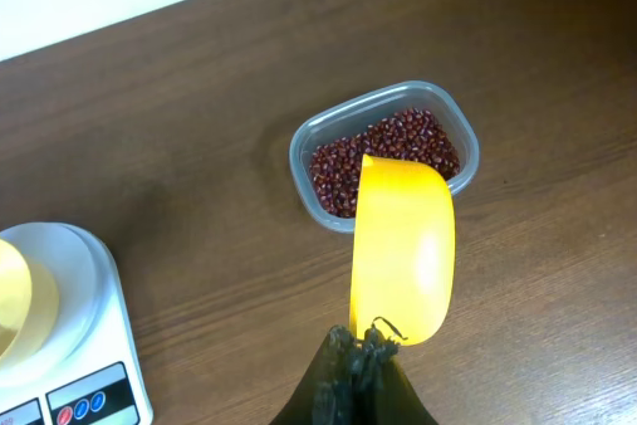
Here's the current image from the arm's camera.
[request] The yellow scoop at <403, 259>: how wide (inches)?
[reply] Just about 1 inch.
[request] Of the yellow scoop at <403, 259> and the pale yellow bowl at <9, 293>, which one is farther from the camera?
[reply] The pale yellow bowl, I'd say.
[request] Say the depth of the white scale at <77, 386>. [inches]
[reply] 14 inches or so.
